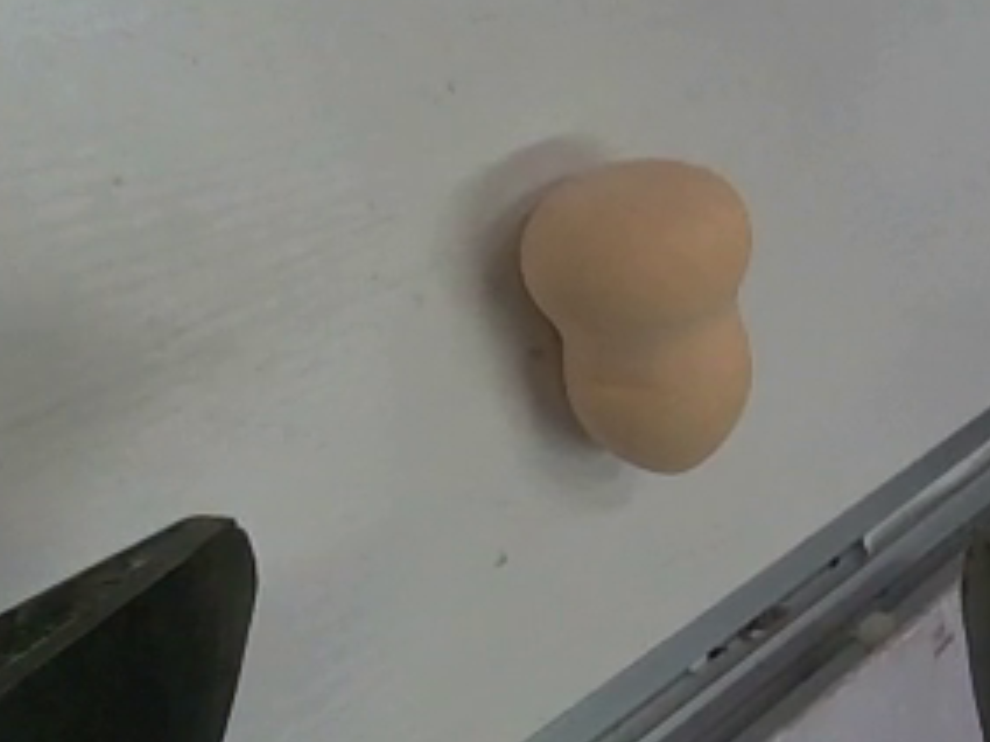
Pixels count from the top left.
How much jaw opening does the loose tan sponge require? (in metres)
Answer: Around 0.034 m
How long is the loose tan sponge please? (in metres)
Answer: Around 0.053 m
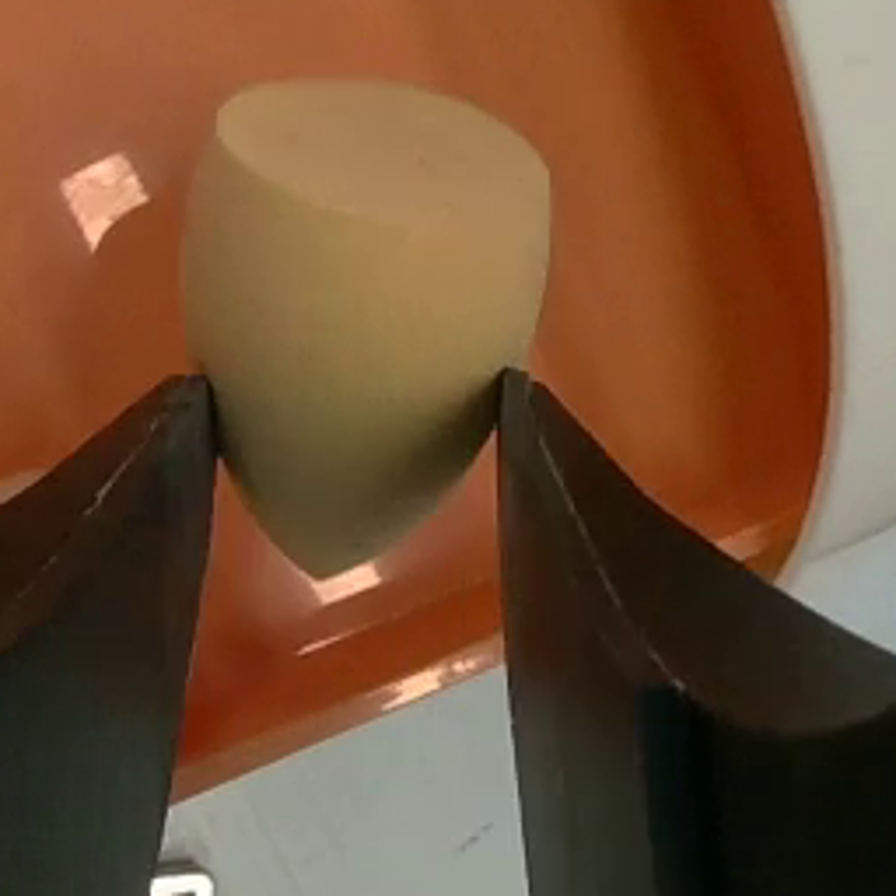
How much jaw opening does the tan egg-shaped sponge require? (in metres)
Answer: Around 0.036 m
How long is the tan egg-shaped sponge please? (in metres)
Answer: Around 0.052 m
